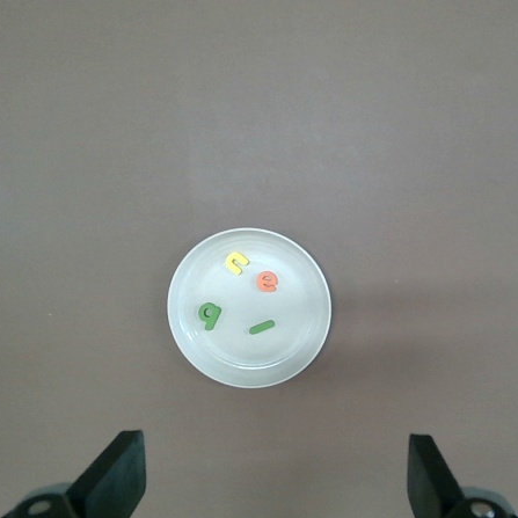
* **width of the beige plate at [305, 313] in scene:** 0.20 metres
